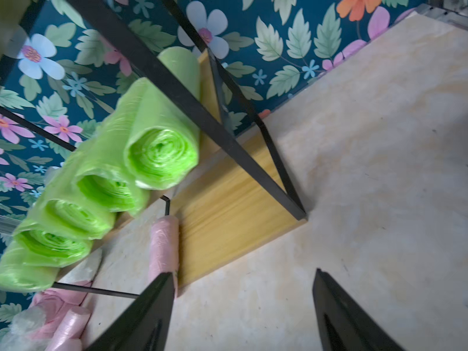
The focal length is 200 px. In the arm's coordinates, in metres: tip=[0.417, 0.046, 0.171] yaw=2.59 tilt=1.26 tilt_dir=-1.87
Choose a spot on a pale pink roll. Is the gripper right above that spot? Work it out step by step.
Pale pink roll: pixel (165, 233)
Spot straight below the gripper: (340, 318)
Gap right in the image ≈ -0.245 m
Gap up in the image ≈ 0.126 m
Image right, in the arm's axes = (cos(yaw), sin(yaw)) = (cos(2.59), sin(2.59)) = (-0.852, 0.524)
Image up, in the arm's axes = (-sin(yaw), cos(yaw)) = (-0.524, -0.852)
Move = gap right × image right + gap up × image up = -0.245 × (-0.852, 0.524) + 0.126 × (-0.524, -0.852) = (0.143, -0.236) m
New position = tip + move = (0.417, 0.046) + (0.143, -0.236) = (0.560, -0.190) m
Distance to move = √(0.143² + (-0.236)²) = 0.276 m
Lined up (within 0.02 m)? 0.276 ≥ 0.02, so no
